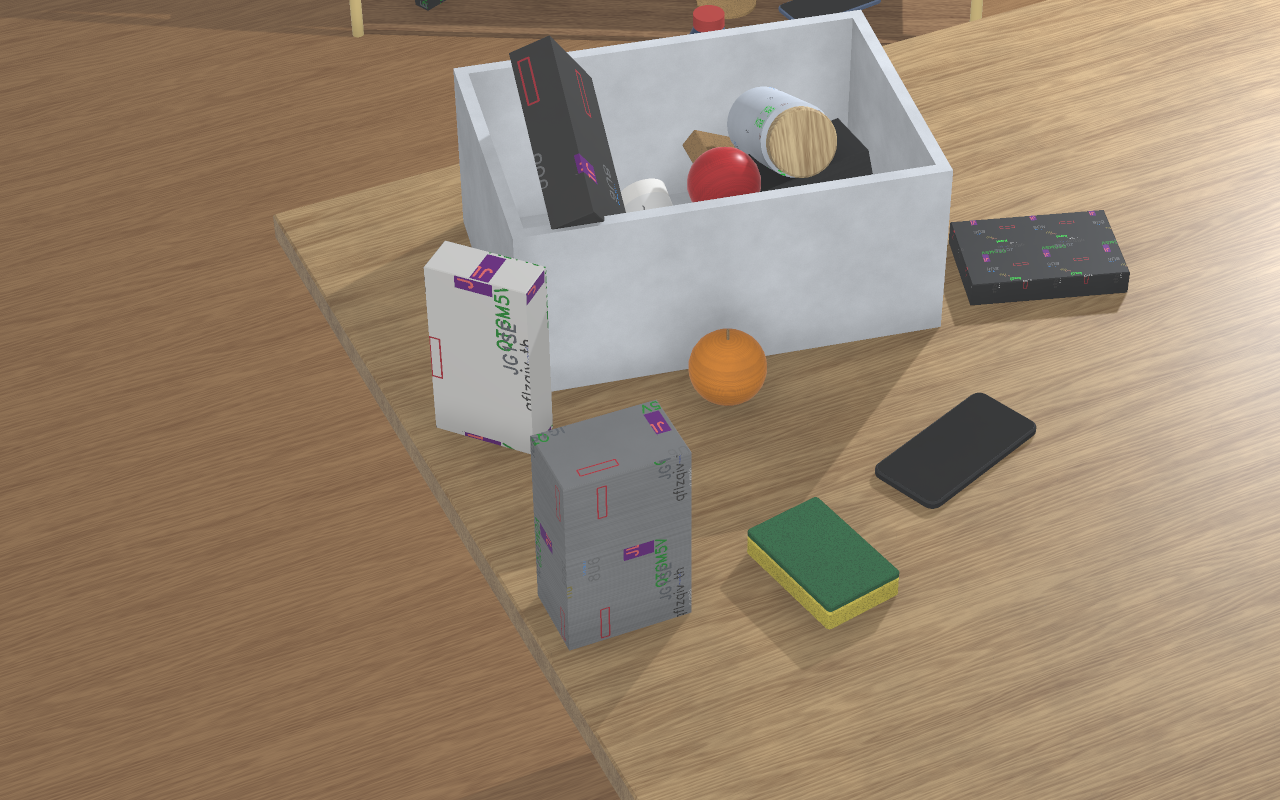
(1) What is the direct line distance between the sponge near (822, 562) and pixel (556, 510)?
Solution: 24 cm
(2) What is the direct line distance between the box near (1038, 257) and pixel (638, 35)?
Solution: 154 cm
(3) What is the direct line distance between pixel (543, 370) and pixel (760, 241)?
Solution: 22 cm
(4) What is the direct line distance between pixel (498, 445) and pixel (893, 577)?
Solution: 37 cm
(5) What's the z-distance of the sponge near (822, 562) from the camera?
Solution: 212 cm
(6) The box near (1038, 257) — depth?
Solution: 242 cm
